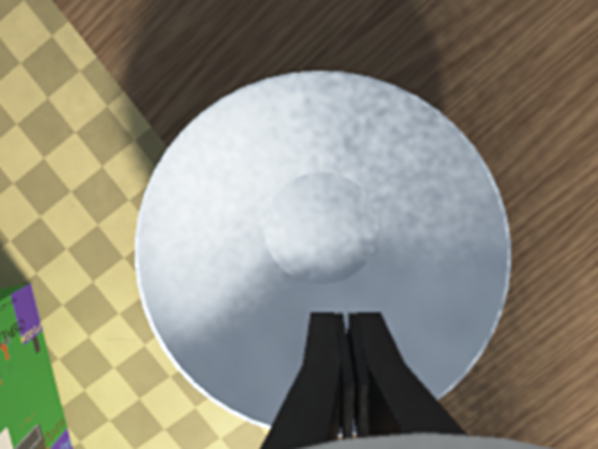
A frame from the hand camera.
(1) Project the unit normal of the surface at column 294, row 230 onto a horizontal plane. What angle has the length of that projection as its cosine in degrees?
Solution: ~90 deg.
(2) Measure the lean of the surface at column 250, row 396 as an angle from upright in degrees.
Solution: ~20 deg.
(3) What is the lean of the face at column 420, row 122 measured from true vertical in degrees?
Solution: ~23 deg.
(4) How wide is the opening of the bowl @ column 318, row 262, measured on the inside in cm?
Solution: ~14.3 cm.
